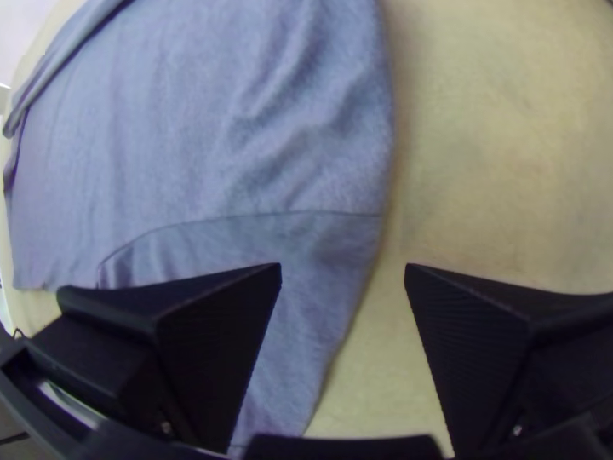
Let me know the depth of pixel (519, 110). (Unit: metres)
0.098 metres
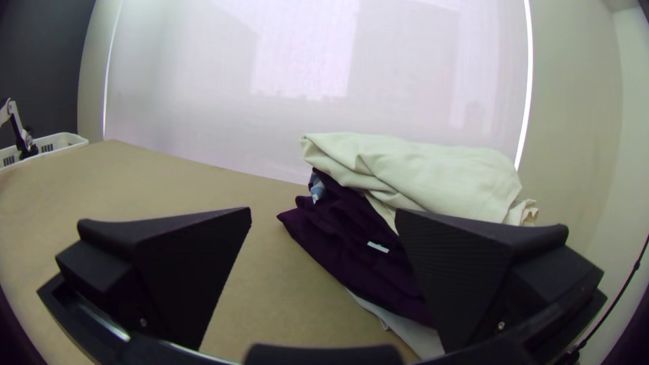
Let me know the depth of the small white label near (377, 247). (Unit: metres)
0.231 metres
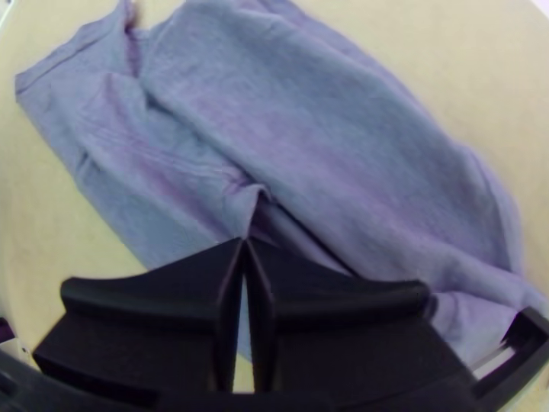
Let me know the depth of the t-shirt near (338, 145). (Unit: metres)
0.135 metres
